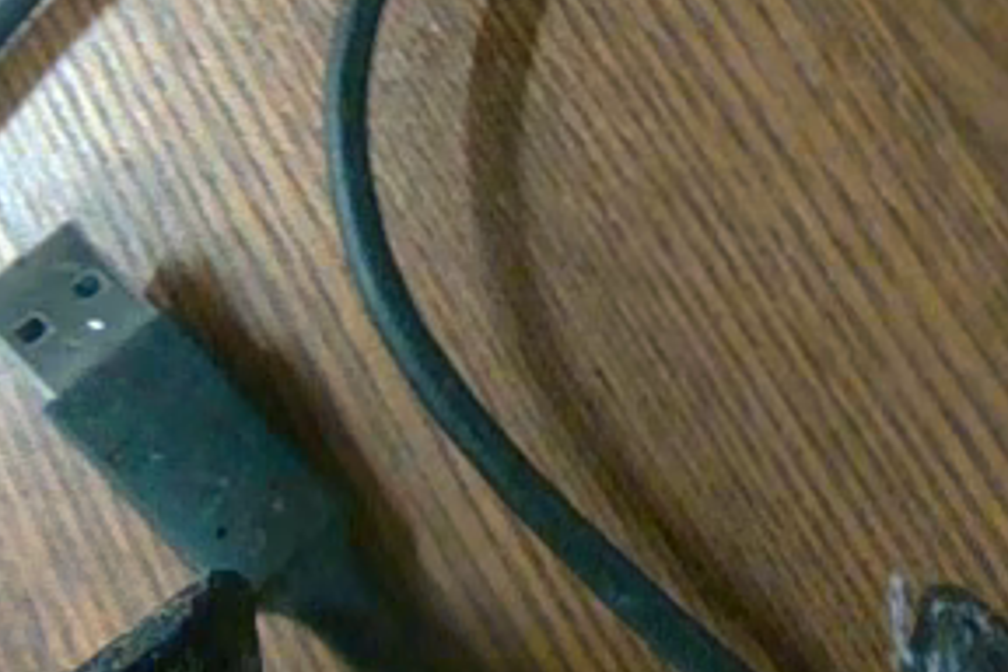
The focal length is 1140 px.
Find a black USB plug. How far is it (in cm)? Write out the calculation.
Position in the image: (201, 463)
Opposite edges: (257, 593), (347, 506)
Size in pixels = √((347 − 257)² + (593 − 506)²) = 125 px
Real size ≈ 1.1 cm
Depth = focal length × real size ÷ size in pixels = 1140 × 1.1 ÷ 125 = 10.0 cm
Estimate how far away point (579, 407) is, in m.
0.108
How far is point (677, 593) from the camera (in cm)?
10.4
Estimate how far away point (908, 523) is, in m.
0.103
